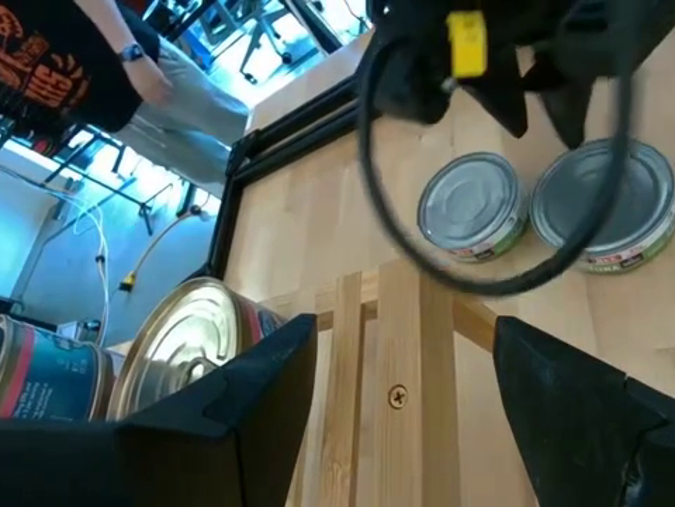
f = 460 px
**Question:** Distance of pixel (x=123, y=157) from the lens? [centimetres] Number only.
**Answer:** 391.6

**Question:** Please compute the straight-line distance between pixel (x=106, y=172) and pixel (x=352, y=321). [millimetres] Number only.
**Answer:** 4152

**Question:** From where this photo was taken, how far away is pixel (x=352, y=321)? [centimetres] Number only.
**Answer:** 19.2

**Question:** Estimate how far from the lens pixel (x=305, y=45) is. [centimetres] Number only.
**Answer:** 265.0

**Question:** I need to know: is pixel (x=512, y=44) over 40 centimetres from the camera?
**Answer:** no

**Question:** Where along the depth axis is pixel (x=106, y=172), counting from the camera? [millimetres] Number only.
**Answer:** 3822

